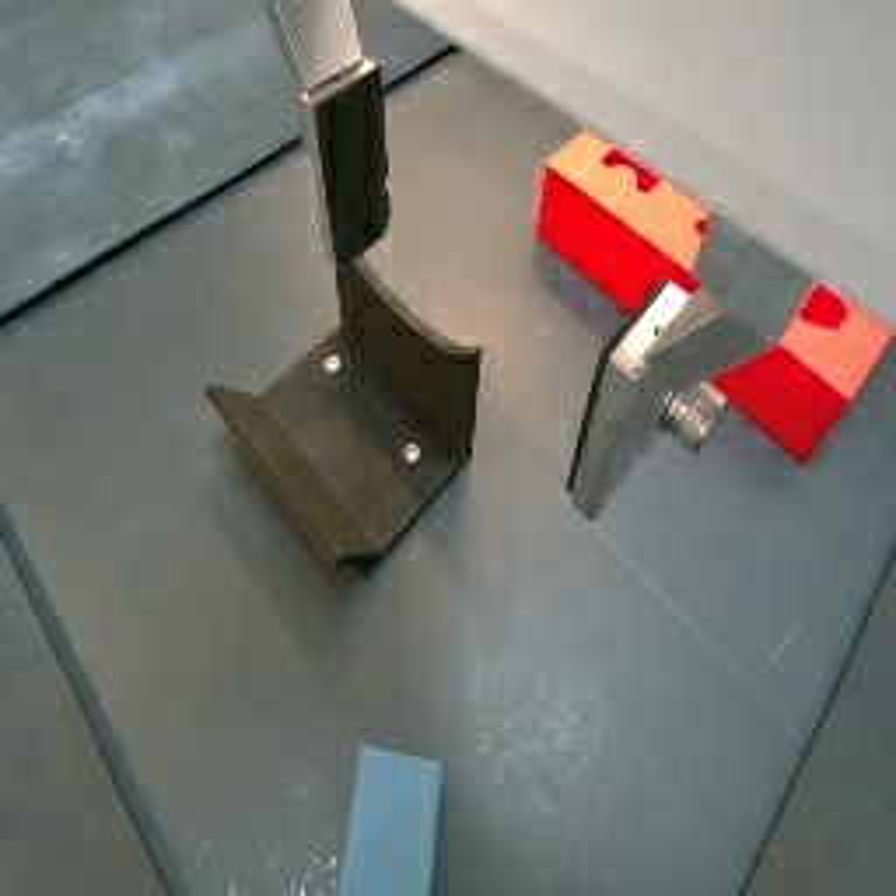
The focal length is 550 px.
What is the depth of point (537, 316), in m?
0.399
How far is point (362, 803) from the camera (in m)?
0.235
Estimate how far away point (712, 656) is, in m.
0.290
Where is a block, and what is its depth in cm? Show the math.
Position in the image: (390, 845)
Opposite edges: (352, 820), (435, 831)
Size in the image = √((435 - 352)² + (831 - 820)²) = 84 px
True size ≈ 3.6 cm
Depth = focal length · true size / size in the image = 550 · 3.6 / 84 = 23.6 cm
